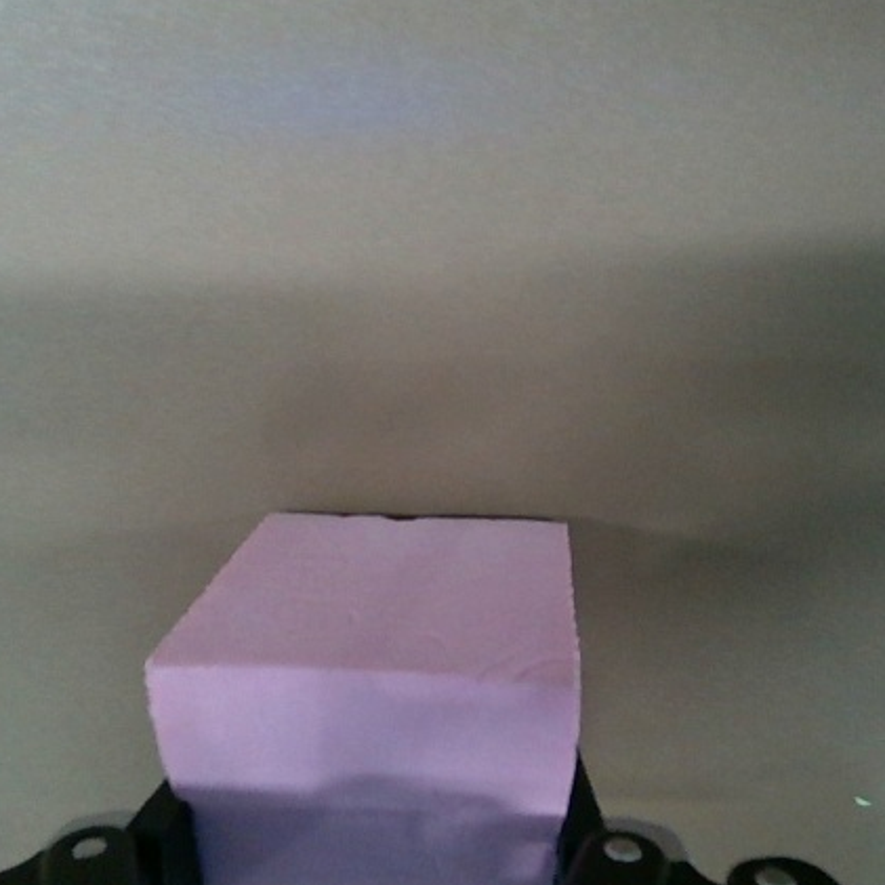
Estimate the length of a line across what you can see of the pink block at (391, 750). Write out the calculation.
True size ≈ 6.2 cm
Edges: (158, 744), (574, 755)
Apparent size = √((574 - 158)² + (755 - 744)²) = 416 px
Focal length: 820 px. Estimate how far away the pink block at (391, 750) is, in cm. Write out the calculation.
Distance from the camera = focal length × true size / apparent size = 820 × 6.2 / 416 = 12.2 cm
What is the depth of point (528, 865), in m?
0.124
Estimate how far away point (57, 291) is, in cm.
15.2
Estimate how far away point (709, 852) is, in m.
0.206
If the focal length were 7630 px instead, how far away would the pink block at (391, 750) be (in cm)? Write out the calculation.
Distance from the camera = focal length × true size / apparent size = 7630 × 6.2 / 416 = 113.7 cm
